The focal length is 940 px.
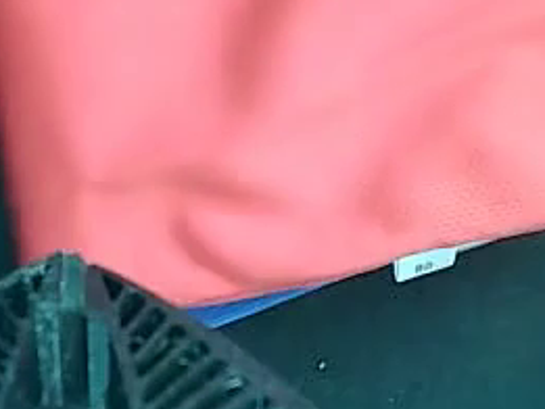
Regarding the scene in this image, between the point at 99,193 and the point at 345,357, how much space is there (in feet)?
0.381

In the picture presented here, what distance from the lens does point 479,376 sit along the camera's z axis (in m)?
0.295

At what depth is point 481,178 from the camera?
0.209 meters

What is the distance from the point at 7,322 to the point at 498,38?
13.3 cm

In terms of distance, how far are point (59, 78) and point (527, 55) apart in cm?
10.1

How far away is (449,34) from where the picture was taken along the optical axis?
0.206m

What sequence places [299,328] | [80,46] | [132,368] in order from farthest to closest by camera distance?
1. [299,328]
2. [80,46]
3. [132,368]

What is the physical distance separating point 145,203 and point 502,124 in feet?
0.258

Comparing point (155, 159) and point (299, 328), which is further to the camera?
point (299, 328)

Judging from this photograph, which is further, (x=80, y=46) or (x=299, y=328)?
(x=299, y=328)

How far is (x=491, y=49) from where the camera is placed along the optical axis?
209 mm

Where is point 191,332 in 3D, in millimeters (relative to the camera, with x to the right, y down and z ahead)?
(-10, 16, 117)

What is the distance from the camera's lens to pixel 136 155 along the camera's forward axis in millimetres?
196

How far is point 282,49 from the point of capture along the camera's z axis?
0.653 ft

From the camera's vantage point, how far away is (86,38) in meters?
0.193

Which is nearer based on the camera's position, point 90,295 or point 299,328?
point 90,295

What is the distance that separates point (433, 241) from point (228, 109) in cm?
5.2

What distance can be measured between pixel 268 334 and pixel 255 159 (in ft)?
0.302

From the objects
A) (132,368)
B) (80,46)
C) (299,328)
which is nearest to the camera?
(132,368)

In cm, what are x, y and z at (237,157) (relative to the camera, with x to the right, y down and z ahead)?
(-0.7, -1.0, 19.9)

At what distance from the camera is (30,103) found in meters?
0.195

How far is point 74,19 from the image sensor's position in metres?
0.193

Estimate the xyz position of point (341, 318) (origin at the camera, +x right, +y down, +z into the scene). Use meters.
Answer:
(0.020, 0.033, 0.283)
